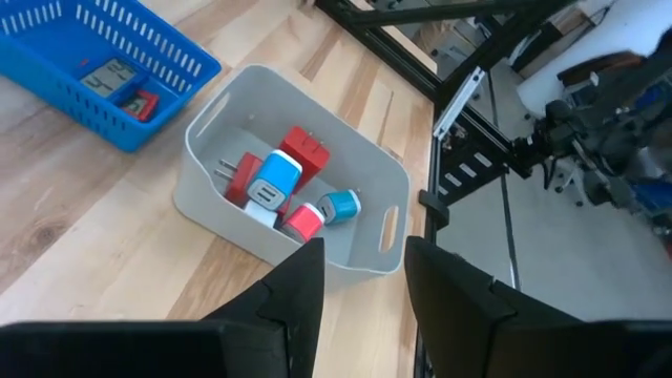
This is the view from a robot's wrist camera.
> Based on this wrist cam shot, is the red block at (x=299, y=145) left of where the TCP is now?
Yes
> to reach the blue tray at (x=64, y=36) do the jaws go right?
No
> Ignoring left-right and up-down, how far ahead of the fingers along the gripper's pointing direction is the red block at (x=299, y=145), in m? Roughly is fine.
The forward offset of the red block at (x=299, y=145) from the gripper's fingertips along the gripper's axis is 0.22 meters.
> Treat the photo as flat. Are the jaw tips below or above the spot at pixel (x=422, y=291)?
The jaw tips appear above the spot at pixel (x=422, y=291) in the photo.
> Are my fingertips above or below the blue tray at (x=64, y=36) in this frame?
The fingertips appear below the blue tray at (x=64, y=36) in the frame.
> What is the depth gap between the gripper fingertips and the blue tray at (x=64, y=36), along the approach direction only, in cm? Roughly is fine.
In the gripper's forward direction, the gap from the tips to the blue tray at (x=64, y=36) measures 23 centimeters.
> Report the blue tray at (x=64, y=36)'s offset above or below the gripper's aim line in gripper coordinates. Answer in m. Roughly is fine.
The TCP, moving up or down in the gripper frame to center on the blue tray at (x=64, y=36), needs to go 0.08 meters up.
